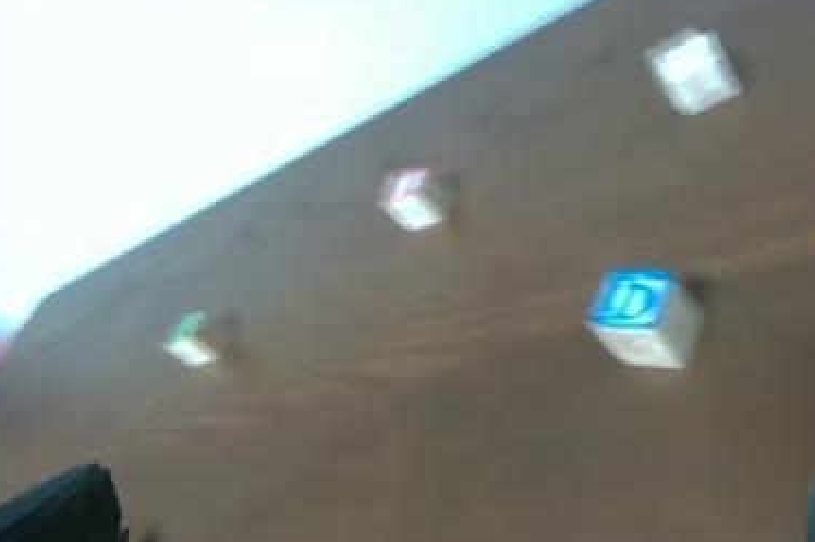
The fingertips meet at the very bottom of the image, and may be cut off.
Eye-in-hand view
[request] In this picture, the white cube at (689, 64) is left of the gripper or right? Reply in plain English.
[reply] For the white cube at (689, 64), it's right.
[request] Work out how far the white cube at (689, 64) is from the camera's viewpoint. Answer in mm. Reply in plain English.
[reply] Around 393 millimetres.
